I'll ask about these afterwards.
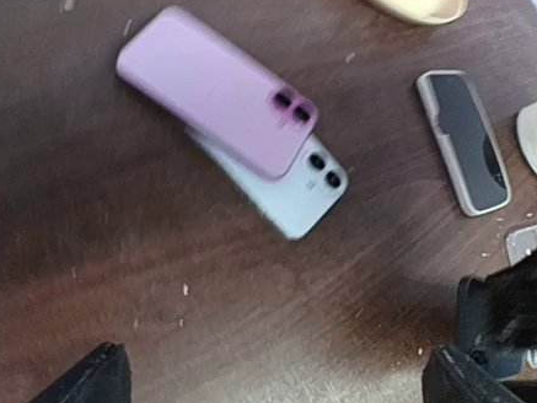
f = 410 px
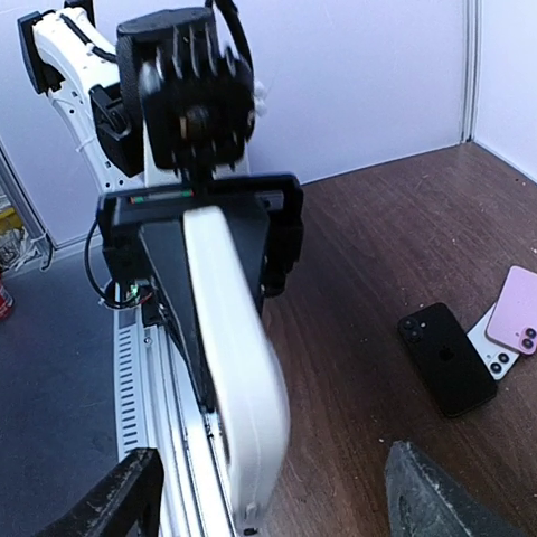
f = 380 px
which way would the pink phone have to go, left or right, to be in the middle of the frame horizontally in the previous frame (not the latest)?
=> Right
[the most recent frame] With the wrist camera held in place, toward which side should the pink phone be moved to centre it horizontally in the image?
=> Left
